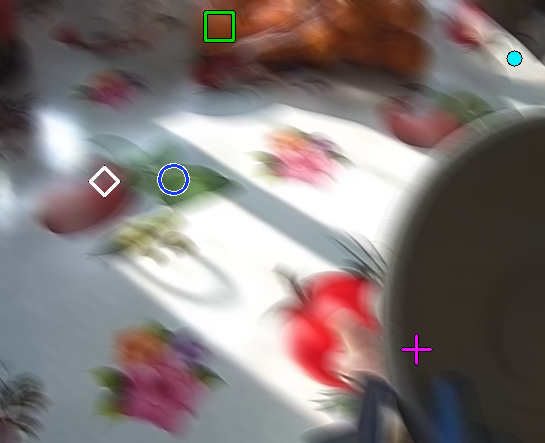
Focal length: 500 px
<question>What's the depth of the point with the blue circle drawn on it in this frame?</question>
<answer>approx. 32 centimetres</answer>
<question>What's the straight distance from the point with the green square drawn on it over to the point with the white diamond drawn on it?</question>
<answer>approx. 16 centimetres</answer>
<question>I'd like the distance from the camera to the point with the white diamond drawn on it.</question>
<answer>approx. 31 centimetres</answer>
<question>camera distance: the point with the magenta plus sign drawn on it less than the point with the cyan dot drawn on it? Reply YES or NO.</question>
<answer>YES</answer>
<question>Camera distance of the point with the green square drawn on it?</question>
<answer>approx. 38 centimetres</answer>
